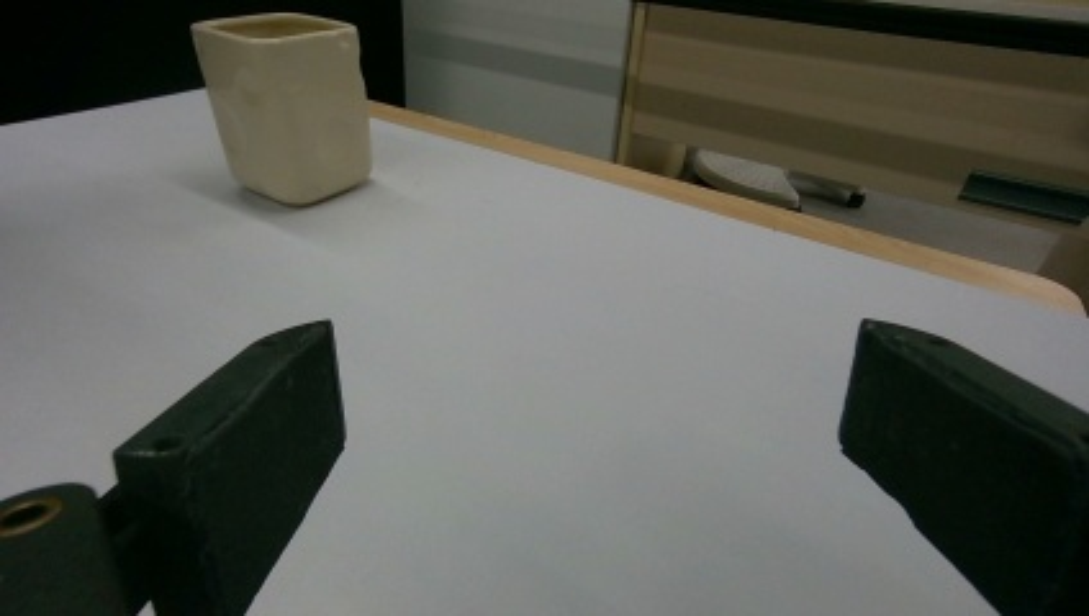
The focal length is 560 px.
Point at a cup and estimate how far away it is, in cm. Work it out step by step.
Position in the image: (278, 57)
Endpoints: (216, 118), (366, 96)
Size in pixels = sqrt((366 - 216)^2 + (118 - 96)^2) = 152 px
Actual size ≈ 9.6 cm
Distance from the camera = focal length * actual size / size in pixels = 560 * 9.6 / 152 = 35.4 cm
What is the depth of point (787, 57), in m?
1.242
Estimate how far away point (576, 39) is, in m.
1.435
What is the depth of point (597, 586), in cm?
17.3
